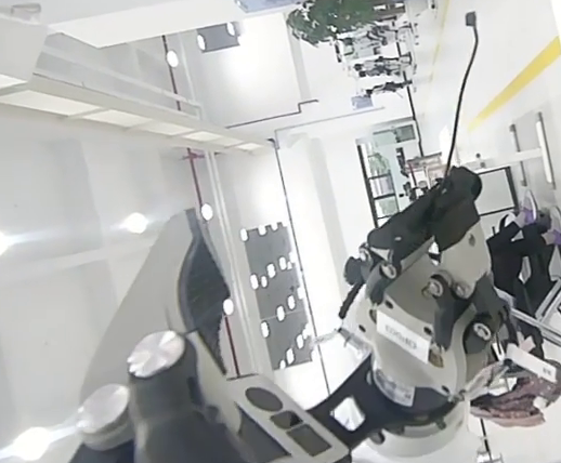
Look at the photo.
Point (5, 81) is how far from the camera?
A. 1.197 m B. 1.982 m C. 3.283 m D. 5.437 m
D. 5.437 m

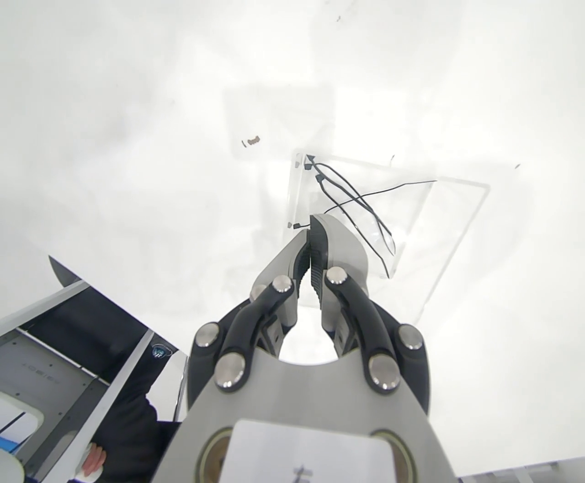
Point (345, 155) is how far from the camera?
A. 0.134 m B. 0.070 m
A. 0.134 m

